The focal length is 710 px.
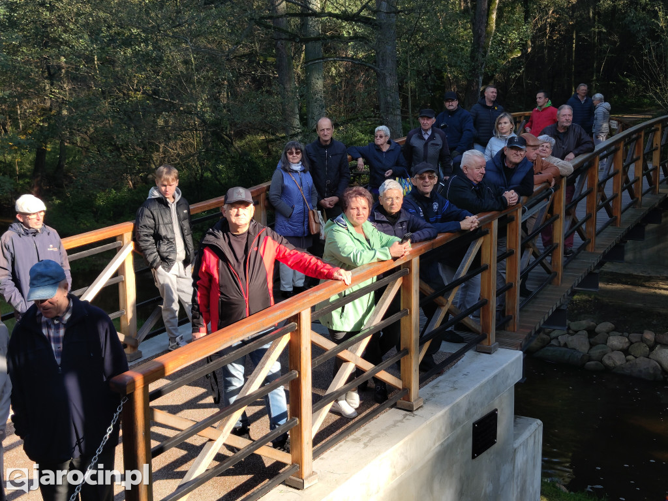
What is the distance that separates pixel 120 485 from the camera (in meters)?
3.86

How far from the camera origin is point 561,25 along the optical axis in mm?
26594

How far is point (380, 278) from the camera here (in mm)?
4660

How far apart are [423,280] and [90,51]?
1420 centimetres

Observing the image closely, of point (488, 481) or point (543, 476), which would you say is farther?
point (543, 476)

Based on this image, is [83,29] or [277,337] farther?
[83,29]

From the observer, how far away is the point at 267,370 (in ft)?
11.4

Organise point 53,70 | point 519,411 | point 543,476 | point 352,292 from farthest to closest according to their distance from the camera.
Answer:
point 53,70
point 519,411
point 543,476
point 352,292

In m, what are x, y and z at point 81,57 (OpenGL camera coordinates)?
(-6.14, 4.70, -17.20)

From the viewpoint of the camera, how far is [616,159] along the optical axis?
350 inches

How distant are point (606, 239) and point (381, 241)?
16.6 ft

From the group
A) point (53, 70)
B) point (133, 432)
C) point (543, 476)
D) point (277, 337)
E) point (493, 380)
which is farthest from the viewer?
point (53, 70)

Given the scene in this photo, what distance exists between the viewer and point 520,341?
19.1 ft

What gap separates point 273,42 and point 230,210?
14218mm

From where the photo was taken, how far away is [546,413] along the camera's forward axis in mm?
13406

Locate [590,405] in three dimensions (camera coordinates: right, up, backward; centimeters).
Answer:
(496, -300, -1373)

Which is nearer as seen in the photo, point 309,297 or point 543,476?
point 309,297

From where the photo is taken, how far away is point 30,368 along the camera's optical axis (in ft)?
10.3

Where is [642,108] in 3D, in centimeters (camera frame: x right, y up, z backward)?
(1091, 501, -2503)

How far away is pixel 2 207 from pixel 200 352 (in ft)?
85.1

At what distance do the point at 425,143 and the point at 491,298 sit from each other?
286 cm

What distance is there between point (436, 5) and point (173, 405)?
1243cm

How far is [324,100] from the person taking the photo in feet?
54.1
